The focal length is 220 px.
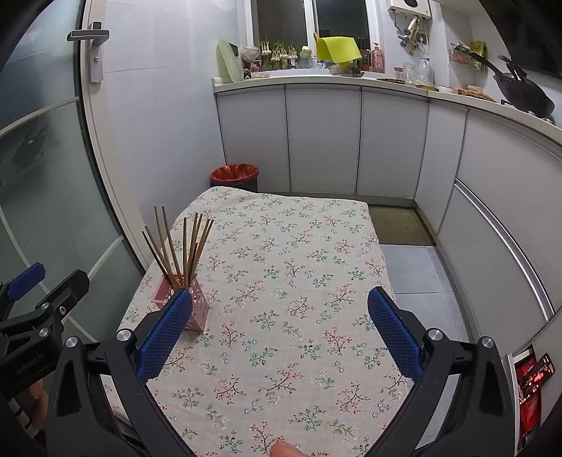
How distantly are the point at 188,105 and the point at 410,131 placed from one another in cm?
113.4

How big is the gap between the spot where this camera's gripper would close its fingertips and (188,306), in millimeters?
57

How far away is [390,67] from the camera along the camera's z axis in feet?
3.648

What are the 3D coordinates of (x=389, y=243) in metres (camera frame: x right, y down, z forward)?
(0.547, 0.068, 0.992)

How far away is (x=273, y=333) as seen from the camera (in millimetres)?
370

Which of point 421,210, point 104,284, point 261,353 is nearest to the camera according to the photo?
point 261,353

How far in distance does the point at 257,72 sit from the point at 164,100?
0.991m

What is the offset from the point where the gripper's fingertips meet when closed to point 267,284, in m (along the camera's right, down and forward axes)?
(-0.030, 0.085, 0.340)

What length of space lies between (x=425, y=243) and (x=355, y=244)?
0.706 meters

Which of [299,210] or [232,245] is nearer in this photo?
[232,245]

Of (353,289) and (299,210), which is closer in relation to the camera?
(353,289)

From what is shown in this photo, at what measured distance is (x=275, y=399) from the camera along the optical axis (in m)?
0.262

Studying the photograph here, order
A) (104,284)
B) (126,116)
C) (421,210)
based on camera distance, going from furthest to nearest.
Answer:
(421,210) → (126,116) → (104,284)

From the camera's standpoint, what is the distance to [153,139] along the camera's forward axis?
25.22 inches

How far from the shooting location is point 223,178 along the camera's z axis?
113.0 cm

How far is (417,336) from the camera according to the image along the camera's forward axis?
0.066 meters

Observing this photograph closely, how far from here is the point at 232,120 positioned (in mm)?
1092

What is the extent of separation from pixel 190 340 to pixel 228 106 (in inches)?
45.12

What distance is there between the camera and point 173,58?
1.988 ft

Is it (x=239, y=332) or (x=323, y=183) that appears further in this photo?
(x=323, y=183)

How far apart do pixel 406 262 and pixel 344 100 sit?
85.3cm

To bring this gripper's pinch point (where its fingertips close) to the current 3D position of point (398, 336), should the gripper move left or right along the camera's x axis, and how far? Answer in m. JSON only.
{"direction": "right", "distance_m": 0.050}

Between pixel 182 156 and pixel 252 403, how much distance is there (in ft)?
2.986

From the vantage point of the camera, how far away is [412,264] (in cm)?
86.1

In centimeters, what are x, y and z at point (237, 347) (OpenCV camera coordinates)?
(-7.8, 21.2, 34.6)

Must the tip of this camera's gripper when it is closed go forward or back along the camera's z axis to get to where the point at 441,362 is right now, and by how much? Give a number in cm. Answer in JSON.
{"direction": "back", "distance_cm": 8.1}

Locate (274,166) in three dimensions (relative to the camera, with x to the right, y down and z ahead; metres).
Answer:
(-0.035, -0.368, 1.224)
